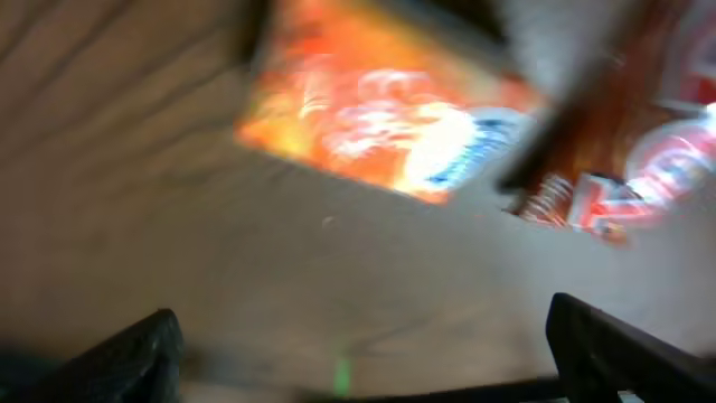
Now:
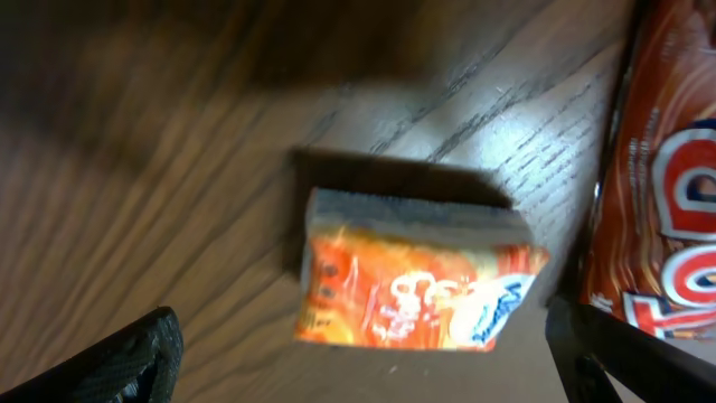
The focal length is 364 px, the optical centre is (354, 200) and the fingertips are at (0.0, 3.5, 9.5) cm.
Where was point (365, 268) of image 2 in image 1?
[336, 45]
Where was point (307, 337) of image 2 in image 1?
[245, 136]
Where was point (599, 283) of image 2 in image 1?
[560, 159]
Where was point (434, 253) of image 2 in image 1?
[422, 52]
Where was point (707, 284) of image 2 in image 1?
[667, 171]
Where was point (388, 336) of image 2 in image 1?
[339, 153]
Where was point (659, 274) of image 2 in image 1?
[627, 151]
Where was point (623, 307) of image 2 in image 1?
[575, 189]
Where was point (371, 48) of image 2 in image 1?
out of view
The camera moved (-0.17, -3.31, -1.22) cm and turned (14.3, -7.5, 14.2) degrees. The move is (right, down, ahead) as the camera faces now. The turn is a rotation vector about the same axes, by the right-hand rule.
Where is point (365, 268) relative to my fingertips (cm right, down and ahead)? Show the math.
Match in image 1: (336, 45)
Lens distortion: small
With the camera's turn undone = (336, 45) rotated by (-14.3, 7.5, -14.2) degrees = (359, 146)
Shift in y = 146 - 268 = -122 px
Pixels from centre = 146 - 200 = -54 px
Depth = (focal length × move down - pixels from centre × move ahead) / shift = (364 × (-3.31) - (-54) × (-1.22)) / (-122) = (-1204.84 - 65.88) / (-122) = -1270.72 / (-122) = 10.4 cm
Right of the camera = (x - centre x) × depth / focal length = (365 - 354) × 10.4 / 364 = 0.3 cm
Down from the camera = (y - centre y) × depth / focal length = (268 - 200) × 10.4 / 364 = 1.9 cm
Offset = (right, down, depth) - fingertips = (0.3, 1.9, 10.4) - (0.0, 3.5, 9.5) = (0.3, -1.6, 0.9) cm
If I closed now, would that point be between the fingertips? maybe
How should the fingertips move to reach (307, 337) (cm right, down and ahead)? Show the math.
Match in image 1: (245, 136)
Lens distortion: small
With the camera's turn undone = (245, 136) rotated by (-14.3, 7.5, -14.2) degrees = (295, 249)
Shift in y = 249 - 337 = -88 px
Pixels from centre = 249 - 200 = 49 px
Depth = (focal length × move down - pixels from centre × move ahead) / shift = (364 × (-3.31) - 49 × (-1.22)) / (-88) = (-1204.84 - (-59.78)) / (-88) = -1145.06 / (-88) = 13.0 cm
Right of the camera = (x - centre x) × depth / focal length = (307 - 354) × 13.0 / 364 = -1.7 cm
Down from the camera = (y - centre y) × depth / focal length = (337 - 200) × 13.0 / 364 = 4.9 cm
Offset = (right, down, depth) - fingertips = (-1.7, 4.9, 13.0) - (0.0, 3.5, 9.5) = (-1.7, 1.4, 3.5) cm
If I closed now, would that point be between the fingertips? no
